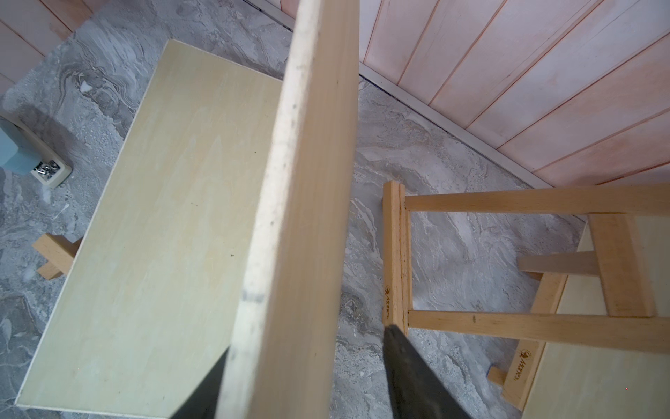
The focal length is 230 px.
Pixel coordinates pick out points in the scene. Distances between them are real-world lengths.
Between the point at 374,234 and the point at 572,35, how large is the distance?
1.032 ft

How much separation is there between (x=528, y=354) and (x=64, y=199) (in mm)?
683

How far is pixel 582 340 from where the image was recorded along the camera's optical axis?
163 millimetres

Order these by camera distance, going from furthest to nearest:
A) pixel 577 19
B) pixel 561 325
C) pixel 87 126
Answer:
pixel 87 126, pixel 577 19, pixel 561 325

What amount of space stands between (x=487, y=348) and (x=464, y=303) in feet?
0.20

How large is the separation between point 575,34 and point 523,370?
14.33 inches

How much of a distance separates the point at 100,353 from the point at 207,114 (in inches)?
11.90

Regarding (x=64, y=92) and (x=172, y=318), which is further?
(x=64, y=92)

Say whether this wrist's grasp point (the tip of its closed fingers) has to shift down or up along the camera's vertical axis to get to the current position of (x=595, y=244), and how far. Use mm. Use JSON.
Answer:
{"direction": "up", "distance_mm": 26}

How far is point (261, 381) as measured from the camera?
50 mm

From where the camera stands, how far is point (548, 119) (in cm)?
34.1

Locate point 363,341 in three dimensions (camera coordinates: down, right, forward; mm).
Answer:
(179, 59, 333)

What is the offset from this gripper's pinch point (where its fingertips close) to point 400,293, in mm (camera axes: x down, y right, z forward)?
(52, 98, 201)

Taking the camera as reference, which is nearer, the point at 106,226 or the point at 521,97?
the point at 106,226

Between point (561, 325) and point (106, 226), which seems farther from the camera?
point (106, 226)

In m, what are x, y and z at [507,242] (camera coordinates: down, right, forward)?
(0.052, 0.293, 0.368)

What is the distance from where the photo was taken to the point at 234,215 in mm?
310

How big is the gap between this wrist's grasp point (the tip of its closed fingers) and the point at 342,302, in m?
0.26

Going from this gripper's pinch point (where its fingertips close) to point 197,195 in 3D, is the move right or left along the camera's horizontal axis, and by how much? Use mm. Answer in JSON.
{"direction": "left", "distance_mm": 166}

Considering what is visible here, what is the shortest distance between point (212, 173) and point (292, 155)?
0.30m

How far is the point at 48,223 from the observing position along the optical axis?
0.36m

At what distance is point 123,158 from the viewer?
0.31m

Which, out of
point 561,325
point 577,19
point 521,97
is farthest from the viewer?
point 521,97

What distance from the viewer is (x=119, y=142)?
0.39 m

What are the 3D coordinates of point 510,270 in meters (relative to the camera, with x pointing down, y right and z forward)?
(0.090, 0.290, 0.359)

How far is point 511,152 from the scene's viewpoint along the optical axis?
0.41m

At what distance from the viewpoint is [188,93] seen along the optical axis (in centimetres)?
34.4
